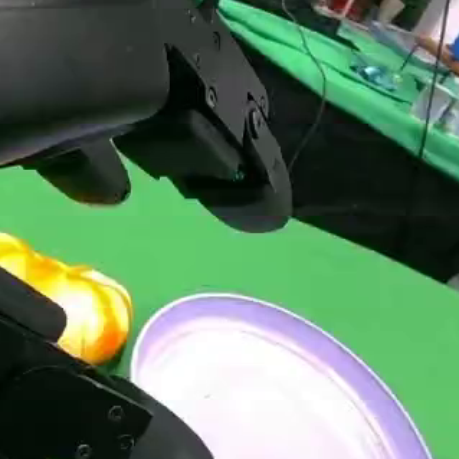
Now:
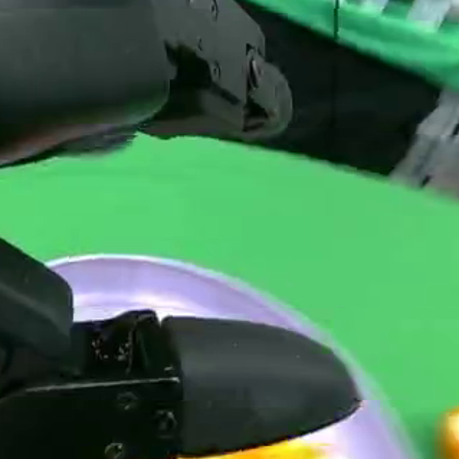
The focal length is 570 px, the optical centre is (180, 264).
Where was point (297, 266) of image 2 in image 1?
[370, 337]
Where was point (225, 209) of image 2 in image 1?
[319, 283]
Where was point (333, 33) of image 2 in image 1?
[417, 152]
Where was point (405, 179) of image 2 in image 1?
out of view
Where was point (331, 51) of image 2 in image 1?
[413, 167]
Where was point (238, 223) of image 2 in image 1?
[328, 296]
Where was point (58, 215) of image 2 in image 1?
[200, 262]
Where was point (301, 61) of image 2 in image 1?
[386, 170]
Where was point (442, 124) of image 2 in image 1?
out of view
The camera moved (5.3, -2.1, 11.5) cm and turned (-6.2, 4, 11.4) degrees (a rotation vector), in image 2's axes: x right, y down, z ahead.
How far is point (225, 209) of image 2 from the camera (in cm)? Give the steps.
Match in image 1: (319, 283)
Lens distortion: small
Without the rotation = (319, 283) rotated by (6.2, -4, -11.4) degrees = (273, 198)
Parallax in x = 273 - 225 = 48 px
Pixels from centre = 273 - 180 = 93 px
Depth = (focal length * move right - pixels from centre * move ahead) / parallax = (570 * 5.3 - 93 * 11.5) / 48 = (3021 - 1069.5) / 48 = 1951.5 / 48 = 40.7 cm
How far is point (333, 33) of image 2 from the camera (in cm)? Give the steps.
Match in image 1: (417, 152)
Lens distortion: small
Without the rotation = (417, 152) rotated by (6.2, -4, -11.4) degrees = (346, 49)
Parallax in y = 49 - 33 = 16 px
Pixels from centre = 49 - 264 = -215 px
Depth = (focal length * move down - pixels from centre * move ahead) / parallax = (570 * (-2.1) - (-215) * 11.5) / 16 = (-1197 - (-2472.5)) / 16 = 1275.5 / 16 = 79.7 cm
